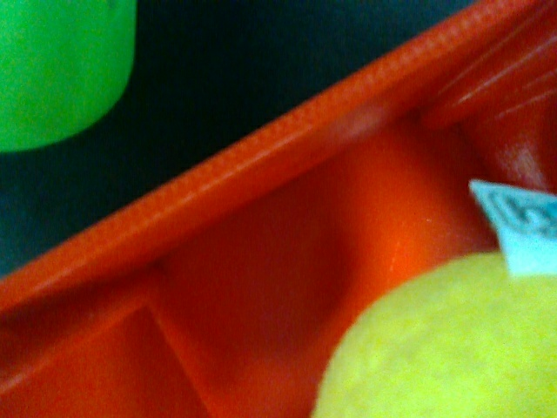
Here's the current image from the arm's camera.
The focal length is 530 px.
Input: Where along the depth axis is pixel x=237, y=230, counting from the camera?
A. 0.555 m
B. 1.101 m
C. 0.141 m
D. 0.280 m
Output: C
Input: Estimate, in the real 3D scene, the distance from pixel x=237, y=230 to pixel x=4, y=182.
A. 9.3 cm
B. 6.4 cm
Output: B
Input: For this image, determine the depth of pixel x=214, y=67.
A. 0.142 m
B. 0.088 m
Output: A
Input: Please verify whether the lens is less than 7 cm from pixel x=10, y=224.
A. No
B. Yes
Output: A
